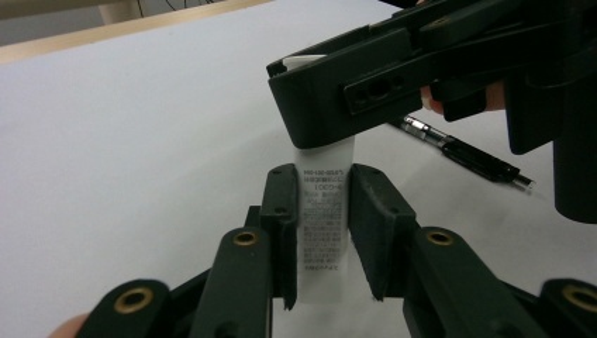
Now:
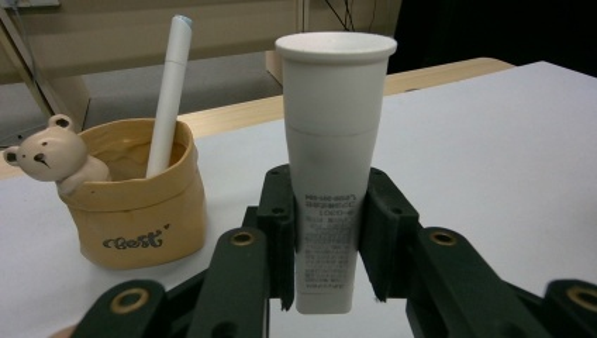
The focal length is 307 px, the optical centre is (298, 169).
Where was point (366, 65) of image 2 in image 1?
moved
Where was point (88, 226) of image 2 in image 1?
out of view
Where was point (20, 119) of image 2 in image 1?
out of view
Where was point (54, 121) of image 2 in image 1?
out of view
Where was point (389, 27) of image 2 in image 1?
out of view
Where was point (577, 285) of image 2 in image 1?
on the gripper
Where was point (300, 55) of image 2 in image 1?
moved
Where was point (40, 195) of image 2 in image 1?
out of view
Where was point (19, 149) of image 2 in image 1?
out of view
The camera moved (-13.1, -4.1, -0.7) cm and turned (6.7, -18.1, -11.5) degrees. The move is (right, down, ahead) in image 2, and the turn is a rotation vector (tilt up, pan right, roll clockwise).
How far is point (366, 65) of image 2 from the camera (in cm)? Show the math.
Match in image 1: it moved, so can't triangulate
Estimated depth ≈ 6.4 cm
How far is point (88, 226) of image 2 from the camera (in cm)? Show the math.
Match in image 1: out of view, so can't triangulate
Estimated depth ≈ 17.0 cm
